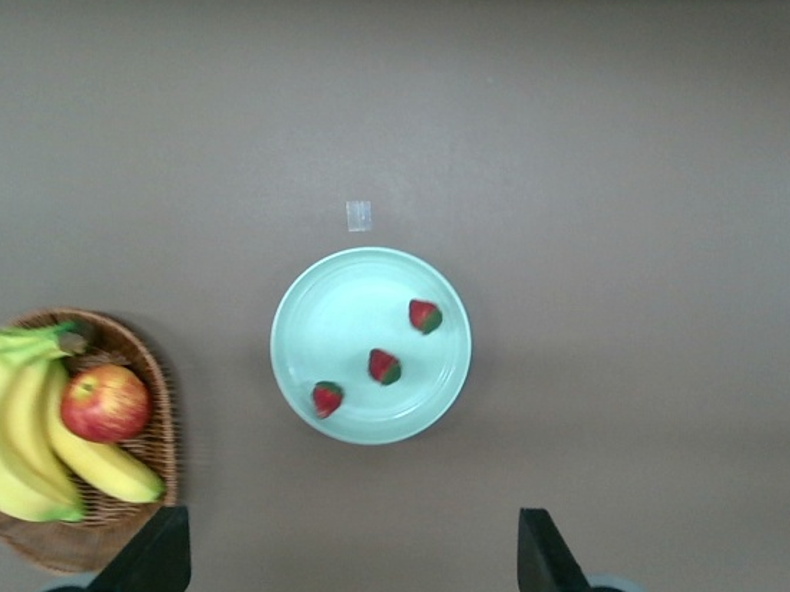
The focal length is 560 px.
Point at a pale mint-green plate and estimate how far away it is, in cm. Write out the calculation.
Position in the image: (344, 309)
Opposite edges: (270, 346), (470, 346)
Span in pixels = 470 - 270 = 200 px
Real span: about 19.7 cm
Distance = focal length * real span / span in pixels = 560 * 19.7 / 200 = 55.2 cm
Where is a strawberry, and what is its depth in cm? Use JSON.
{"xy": [326, 392], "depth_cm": 54.9}
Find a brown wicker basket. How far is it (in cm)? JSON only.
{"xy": [56, 546], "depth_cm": 57.7}
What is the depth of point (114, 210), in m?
0.564
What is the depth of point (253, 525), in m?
0.596
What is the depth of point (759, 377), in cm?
57.5
